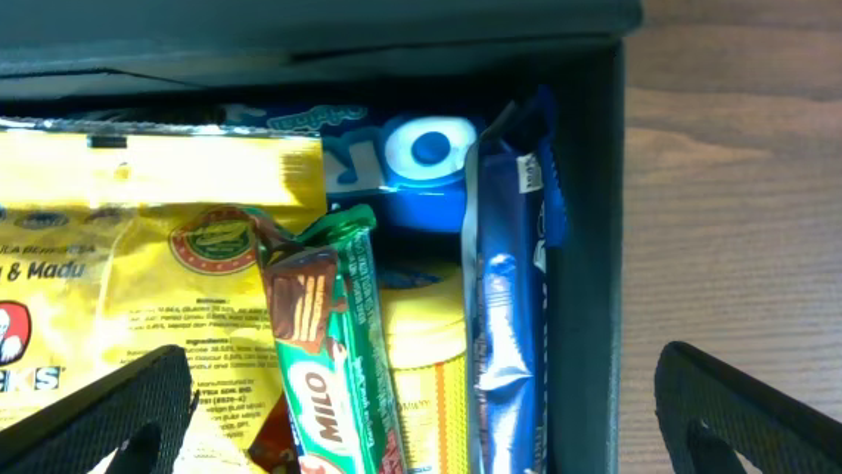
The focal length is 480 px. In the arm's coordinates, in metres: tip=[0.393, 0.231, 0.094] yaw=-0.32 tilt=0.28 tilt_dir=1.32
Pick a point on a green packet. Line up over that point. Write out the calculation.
Green packet: at (320, 284)
Spot straight below the gripper: (419, 295)
Offset right in the picture ≈ -0.024 m
Offset up in the picture ≈ 0.012 m
Picture right, in the arm's axes = (cos(yaw), sin(yaw)) = (cos(-0.32), sin(-0.32)) = (0.949, -0.315)
Picture up, in the arm's axes = (-sin(yaw), cos(yaw)) = (0.315, 0.949)
Move = offset right × picture right + offset up × picture up = -0.024 × (0.949, -0.315) + 0.012 × (0.315, 0.949) = (-0.019, 0.019) m
Goal = tip + move = (0.393, 0.231) + (-0.019, 0.019) = (0.374, 0.250) m
Length of the move = √((-0.019)² + 0.019²) = 0.027 m
Lined up before moving (within 0.02 m)? 0.027 ≥ 0.02, so no
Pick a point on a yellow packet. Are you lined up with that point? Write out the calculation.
Yellow packet: at (103, 257)
Spot straight below the gripper: (419, 295)
Offset right in the picture ≈ -0.087 m
Offset up in the picture ≈ 0.014 m
Picture right, in the arm's axes = (cos(yaw), sin(yaw)) = (cos(-0.32), sin(-0.32)) = (0.949, -0.315)
Picture up, in the arm's axes = (-sin(yaw), cos(yaw)) = (0.315, 0.949)
Move = offset right × picture right + offset up × picture up = -0.087 × (0.949, -0.315) + 0.014 × (0.315, 0.949) = (-0.078, 0.041) m
Goal = tip + move = (0.393, 0.231) + (-0.078, 0.041) = (0.315, 0.272) m
Length of the move = √((-0.078)² + 0.041²) = 0.088 m
Lined up (within 0.02 m)? 0.088 ≥ 0.02, so no
